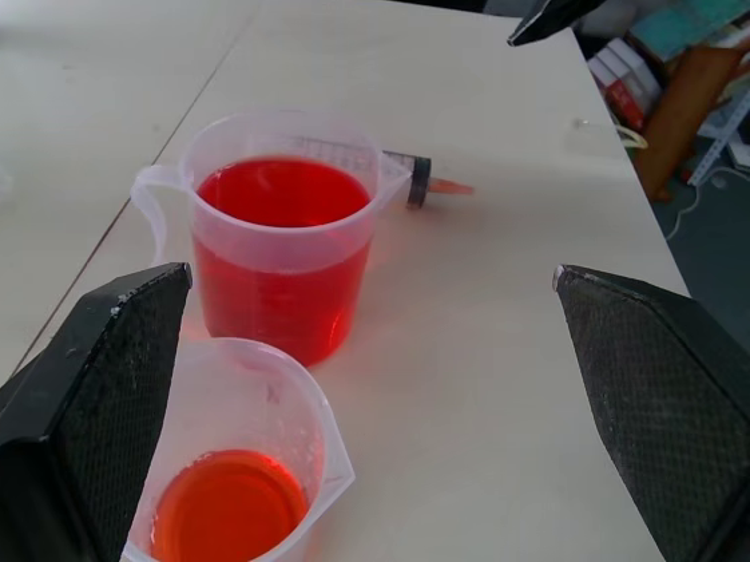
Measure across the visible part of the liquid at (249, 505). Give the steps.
Real size ≈ 5.9 cm
Edge pixels: (157, 505), (306, 505)
Apparent size = 306 - 157 = 149 px
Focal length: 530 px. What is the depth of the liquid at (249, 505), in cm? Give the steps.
Distance = focal length * real size / apparent size = 530 * 5.9 / 149 = 21.0 cm
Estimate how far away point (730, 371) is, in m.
0.062
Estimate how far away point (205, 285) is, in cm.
24.9
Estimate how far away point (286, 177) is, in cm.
27.9
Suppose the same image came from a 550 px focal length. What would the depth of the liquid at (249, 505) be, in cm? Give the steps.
Distance = focal length * real size / apparent size = 550 * 5.9 / 149 = 21.8 cm
